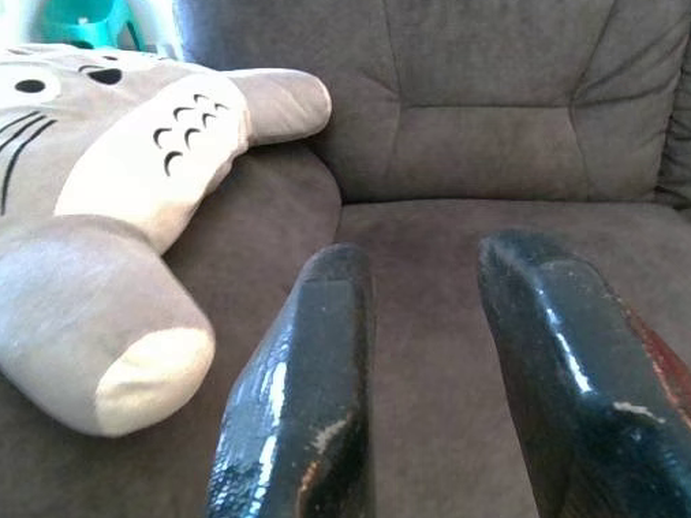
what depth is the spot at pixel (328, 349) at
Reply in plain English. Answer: The depth of the spot at pixel (328, 349) is 6.3 centimeters.
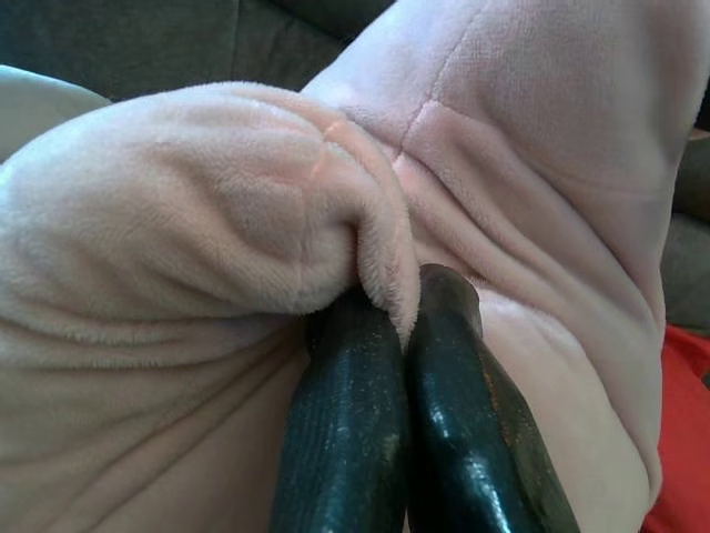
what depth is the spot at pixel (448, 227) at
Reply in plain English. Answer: The depth of the spot at pixel (448, 227) is 11.2 centimeters.
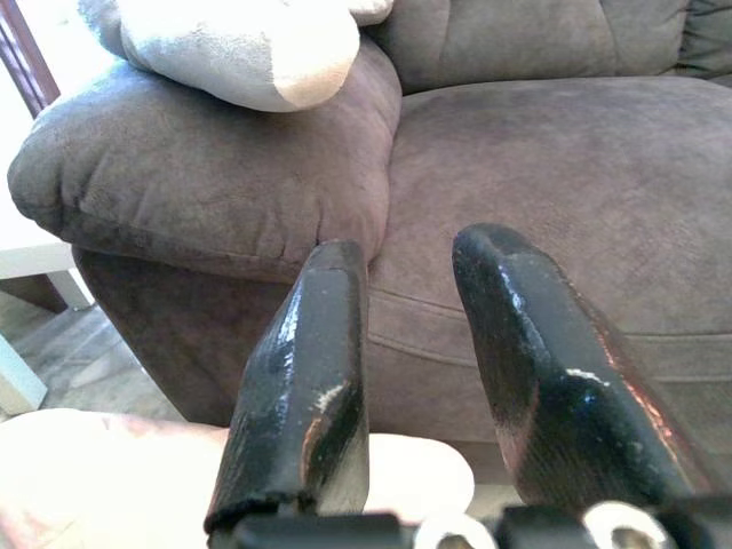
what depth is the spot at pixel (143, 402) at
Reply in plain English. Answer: The depth of the spot at pixel (143, 402) is 81.6 centimeters.
